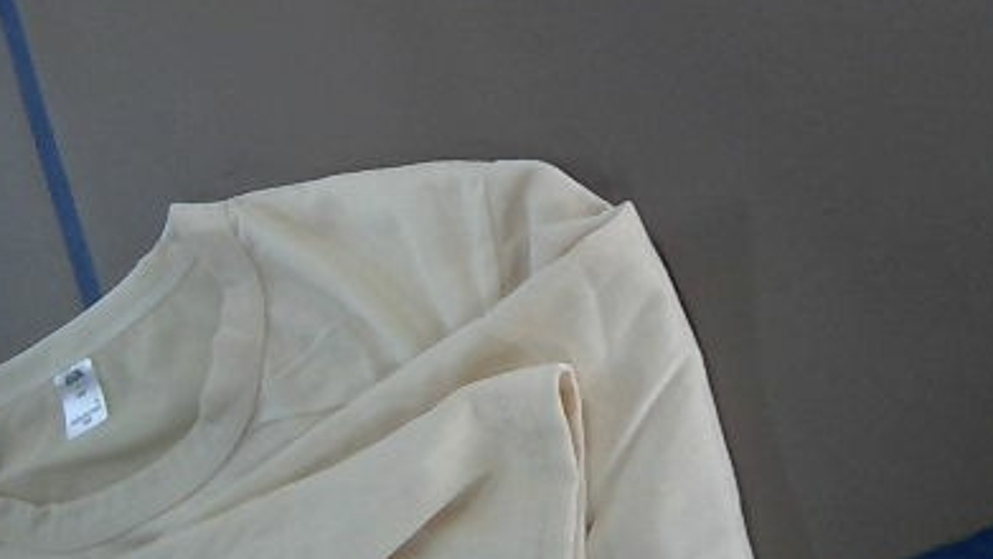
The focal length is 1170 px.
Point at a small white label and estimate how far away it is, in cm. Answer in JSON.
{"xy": [82, 390], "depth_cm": 44.0}
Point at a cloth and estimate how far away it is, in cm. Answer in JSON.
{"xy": [369, 471], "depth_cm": 37.0}
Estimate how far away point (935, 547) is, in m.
0.310
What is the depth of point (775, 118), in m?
0.339
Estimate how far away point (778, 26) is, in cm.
34.0
